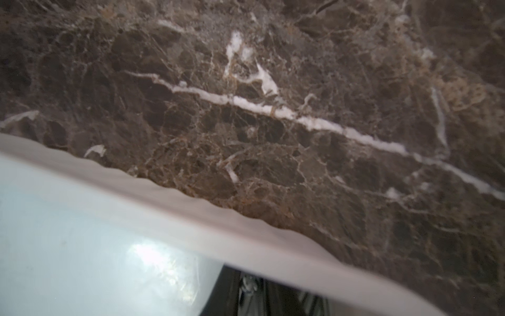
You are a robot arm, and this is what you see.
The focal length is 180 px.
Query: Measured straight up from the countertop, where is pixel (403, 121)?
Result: Its height is 0.0 centimetres.
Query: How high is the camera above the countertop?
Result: It's 10.3 centimetres up.
